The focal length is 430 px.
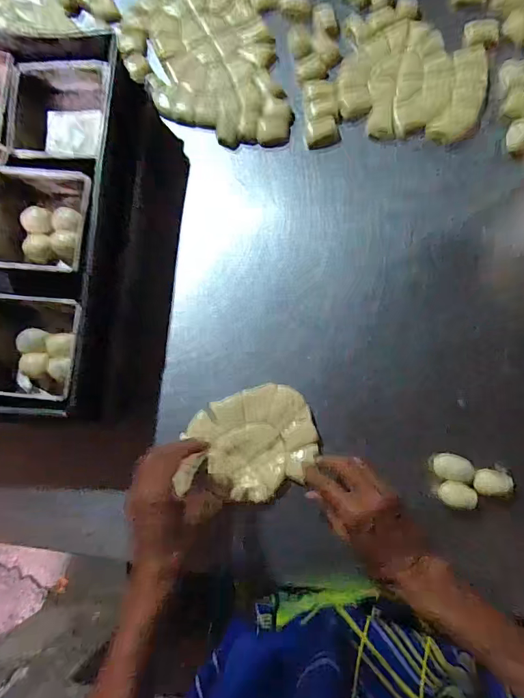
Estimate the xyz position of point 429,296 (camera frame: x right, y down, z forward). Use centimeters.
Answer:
(21.2, -6.5, 54.3)

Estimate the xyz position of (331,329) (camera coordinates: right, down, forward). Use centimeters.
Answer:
(9.0, -2.4, 55.3)

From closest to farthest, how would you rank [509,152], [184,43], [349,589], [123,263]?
[349,589]
[123,263]
[509,152]
[184,43]

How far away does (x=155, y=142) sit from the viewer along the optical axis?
0.572 meters

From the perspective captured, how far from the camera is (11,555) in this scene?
4.334ft

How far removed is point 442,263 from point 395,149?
0.556 feet

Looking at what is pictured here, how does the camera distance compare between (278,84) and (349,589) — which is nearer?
(349,589)

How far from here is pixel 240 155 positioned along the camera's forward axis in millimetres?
602

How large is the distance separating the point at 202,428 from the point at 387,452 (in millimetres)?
228

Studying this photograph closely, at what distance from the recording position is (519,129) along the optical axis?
568 millimetres

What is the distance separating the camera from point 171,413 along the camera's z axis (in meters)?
0.539

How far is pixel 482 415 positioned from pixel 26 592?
4.733ft

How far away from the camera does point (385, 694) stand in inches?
11.58

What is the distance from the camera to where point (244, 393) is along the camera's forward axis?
525 millimetres

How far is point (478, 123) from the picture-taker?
0.573 meters

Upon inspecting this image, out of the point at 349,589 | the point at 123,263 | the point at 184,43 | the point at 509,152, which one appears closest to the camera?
the point at 349,589

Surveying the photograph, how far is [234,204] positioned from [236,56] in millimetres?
215

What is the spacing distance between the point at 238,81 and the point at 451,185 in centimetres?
32.2

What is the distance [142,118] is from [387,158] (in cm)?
31.6

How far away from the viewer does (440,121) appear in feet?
1.897

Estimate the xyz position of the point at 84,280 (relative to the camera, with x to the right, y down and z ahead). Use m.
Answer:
(-0.191, -0.072, 0.475)

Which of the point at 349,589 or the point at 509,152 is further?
the point at 509,152
